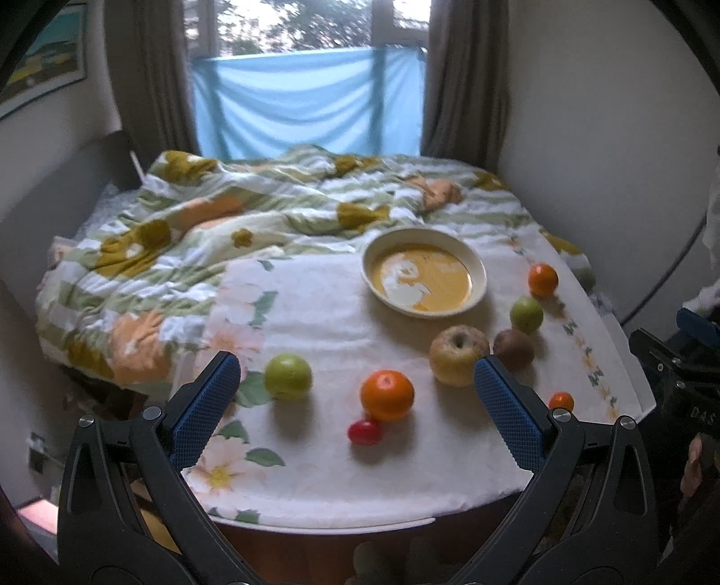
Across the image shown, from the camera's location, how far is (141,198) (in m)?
0.822

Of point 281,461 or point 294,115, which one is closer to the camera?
point 281,461

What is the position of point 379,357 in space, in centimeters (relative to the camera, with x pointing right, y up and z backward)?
(2.5, -10.1, -33.5)

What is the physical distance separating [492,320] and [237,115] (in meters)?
1.600

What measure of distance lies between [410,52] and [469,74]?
34.4cm

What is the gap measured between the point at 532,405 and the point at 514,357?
0.266 meters

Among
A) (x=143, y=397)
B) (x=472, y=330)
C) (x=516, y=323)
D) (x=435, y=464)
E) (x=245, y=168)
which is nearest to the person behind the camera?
(x=435, y=464)

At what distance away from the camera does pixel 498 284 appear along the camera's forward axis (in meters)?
0.429

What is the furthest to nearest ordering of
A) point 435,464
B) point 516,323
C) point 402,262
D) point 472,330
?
point 402,262 → point 516,323 → point 472,330 → point 435,464

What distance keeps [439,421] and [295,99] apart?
1.580m

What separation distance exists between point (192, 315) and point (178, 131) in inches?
45.07

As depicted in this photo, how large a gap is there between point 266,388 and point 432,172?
118.0cm

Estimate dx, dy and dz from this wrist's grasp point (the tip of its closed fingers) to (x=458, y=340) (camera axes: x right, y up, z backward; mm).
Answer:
(111, -37, -160)

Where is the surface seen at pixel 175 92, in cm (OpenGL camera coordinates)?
(-93.0, 93.4, -94.0)

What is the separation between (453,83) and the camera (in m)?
1.126

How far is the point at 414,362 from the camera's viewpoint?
0.329m

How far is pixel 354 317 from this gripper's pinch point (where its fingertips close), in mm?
250

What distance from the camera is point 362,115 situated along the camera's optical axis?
139.3 cm

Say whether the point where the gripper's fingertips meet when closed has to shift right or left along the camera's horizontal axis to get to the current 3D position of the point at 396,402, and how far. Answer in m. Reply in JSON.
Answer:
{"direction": "right", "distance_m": 0.037}

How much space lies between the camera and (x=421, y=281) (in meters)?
0.424

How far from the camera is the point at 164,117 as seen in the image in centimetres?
99.9

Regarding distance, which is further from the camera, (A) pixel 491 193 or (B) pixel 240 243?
(A) pixel 491 193

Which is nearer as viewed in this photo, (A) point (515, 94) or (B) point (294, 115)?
(A) point (515, 94)

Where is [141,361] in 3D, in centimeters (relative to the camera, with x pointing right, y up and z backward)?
(-54.4, -21.4, -51.2)

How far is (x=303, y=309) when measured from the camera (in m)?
0.389

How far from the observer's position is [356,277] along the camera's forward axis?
1.432ft

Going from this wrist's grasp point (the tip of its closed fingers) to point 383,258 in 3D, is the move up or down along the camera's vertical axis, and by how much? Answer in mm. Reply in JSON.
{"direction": "up", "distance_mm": 65}
